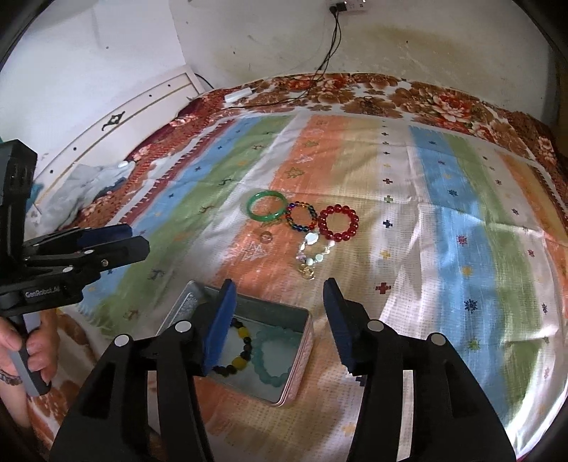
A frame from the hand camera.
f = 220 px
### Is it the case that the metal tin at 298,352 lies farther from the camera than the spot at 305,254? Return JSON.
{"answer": false}

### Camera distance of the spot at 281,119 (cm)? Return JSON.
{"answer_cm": 66.0}

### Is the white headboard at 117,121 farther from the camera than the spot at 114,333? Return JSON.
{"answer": true}

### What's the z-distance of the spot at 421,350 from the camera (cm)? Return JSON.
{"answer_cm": 6.2}

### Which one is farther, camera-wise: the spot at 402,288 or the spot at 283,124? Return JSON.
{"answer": "spot at 283,124"}

